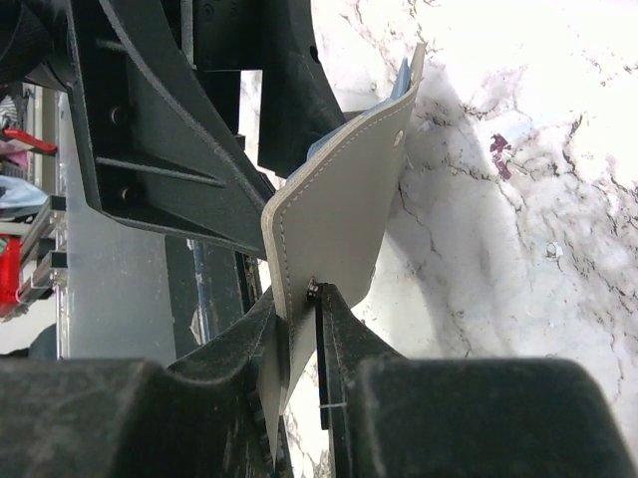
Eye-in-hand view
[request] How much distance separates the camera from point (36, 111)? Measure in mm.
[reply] Approximately 2022 mm.
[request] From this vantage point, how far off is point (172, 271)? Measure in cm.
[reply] Estimated at 43.2 cm.
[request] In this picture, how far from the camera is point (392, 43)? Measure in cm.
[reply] Roughly 25.4 cm.
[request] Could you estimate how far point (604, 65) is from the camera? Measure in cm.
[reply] Estimated at 17.3 cm.
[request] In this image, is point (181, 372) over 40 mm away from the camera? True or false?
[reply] true
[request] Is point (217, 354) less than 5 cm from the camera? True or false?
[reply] false
